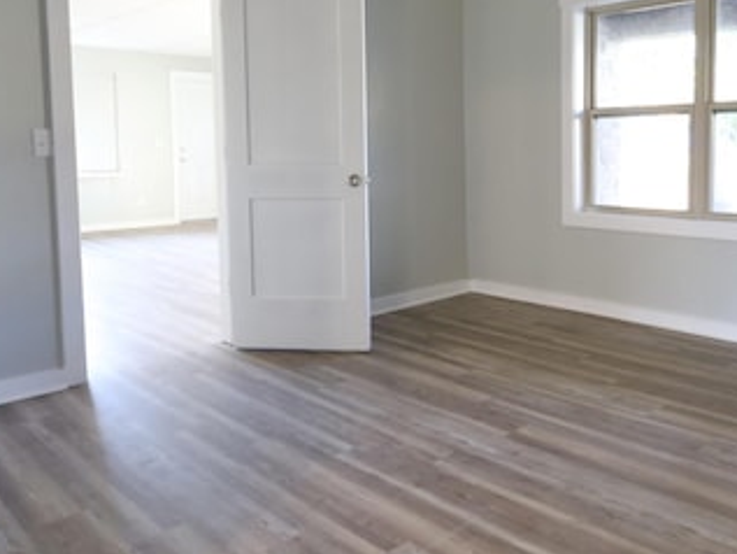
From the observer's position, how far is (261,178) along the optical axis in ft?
12.5

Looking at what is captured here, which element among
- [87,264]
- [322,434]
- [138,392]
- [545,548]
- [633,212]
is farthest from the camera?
[87,264]

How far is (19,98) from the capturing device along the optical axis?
3.19 meters

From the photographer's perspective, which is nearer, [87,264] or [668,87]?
[668,87]

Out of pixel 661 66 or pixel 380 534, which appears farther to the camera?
pixel 661 66

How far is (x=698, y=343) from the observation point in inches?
144

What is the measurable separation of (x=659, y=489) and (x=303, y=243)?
227 centimetres

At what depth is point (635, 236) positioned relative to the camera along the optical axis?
4073 millimetres

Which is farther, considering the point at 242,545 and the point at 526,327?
the point at 526,327

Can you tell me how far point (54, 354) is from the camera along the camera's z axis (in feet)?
11.4

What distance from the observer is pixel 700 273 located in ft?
12.4

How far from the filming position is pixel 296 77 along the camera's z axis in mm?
3661

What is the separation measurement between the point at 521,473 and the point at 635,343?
1684 millimetres

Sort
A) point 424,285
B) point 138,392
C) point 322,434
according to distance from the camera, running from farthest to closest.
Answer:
point 424,285
point 138,392
point 322,434

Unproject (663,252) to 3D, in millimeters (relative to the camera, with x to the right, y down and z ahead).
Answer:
(1828, -151, 3935)

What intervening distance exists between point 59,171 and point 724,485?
123 inches

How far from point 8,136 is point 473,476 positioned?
251cm

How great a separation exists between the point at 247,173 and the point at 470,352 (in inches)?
62.6

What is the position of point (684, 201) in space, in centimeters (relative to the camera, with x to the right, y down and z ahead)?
(196, -47, 389)

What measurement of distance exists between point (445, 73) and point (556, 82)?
0.86m

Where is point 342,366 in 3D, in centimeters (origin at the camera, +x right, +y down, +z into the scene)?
(-11, 45, 363)

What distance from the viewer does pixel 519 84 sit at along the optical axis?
4.53m

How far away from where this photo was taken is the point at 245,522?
2233 mm
